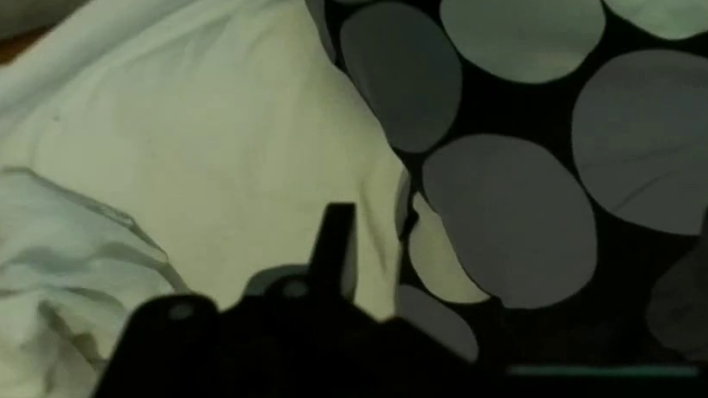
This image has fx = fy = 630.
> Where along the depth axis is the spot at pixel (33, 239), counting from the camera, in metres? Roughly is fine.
0.54
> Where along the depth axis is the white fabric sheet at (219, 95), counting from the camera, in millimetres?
521
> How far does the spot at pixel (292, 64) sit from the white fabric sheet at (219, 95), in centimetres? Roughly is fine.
7
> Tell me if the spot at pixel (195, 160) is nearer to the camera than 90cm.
yes
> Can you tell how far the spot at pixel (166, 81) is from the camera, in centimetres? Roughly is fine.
53
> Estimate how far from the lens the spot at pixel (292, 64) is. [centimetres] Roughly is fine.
51
